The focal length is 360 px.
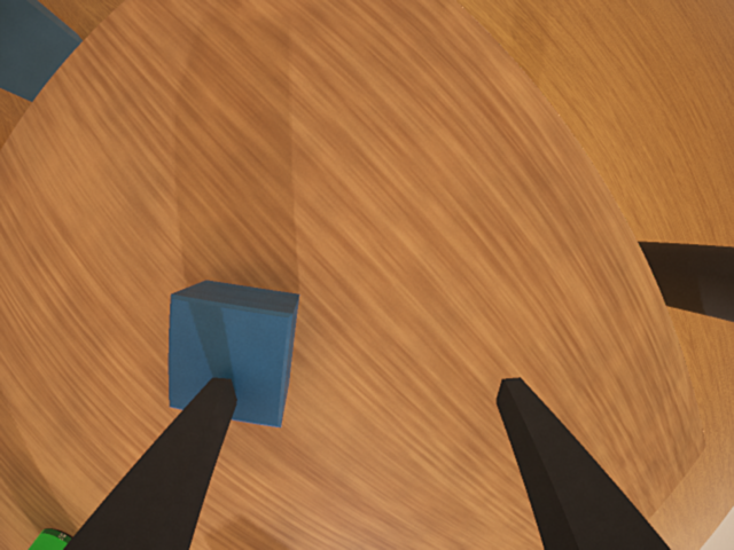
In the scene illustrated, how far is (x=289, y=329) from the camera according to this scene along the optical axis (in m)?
0.13

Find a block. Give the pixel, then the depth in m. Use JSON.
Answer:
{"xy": [233, 346], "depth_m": 0.129}

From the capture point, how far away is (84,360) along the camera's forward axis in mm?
166

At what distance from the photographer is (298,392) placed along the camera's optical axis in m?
0.19

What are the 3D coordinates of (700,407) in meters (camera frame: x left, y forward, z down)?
(-1.873, 1.272, 0.745)

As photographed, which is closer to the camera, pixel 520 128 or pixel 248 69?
pixel 248 69

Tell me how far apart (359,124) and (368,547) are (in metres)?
0.28

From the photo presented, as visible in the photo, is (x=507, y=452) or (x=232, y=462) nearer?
(x=232, y=462)

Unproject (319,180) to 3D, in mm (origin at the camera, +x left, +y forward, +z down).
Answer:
(24, 175, -48)

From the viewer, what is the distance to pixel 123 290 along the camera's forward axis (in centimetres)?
16.7

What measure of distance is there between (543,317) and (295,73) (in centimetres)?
20.2

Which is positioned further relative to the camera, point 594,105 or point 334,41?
point 594,105

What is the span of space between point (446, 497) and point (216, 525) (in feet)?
0.53

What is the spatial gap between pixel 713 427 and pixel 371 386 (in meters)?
2.67

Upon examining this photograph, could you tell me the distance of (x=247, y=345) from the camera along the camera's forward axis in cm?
13.0

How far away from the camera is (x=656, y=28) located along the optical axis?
3.291ft

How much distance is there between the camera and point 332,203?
177 mm

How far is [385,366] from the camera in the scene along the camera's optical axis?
0.624 feet
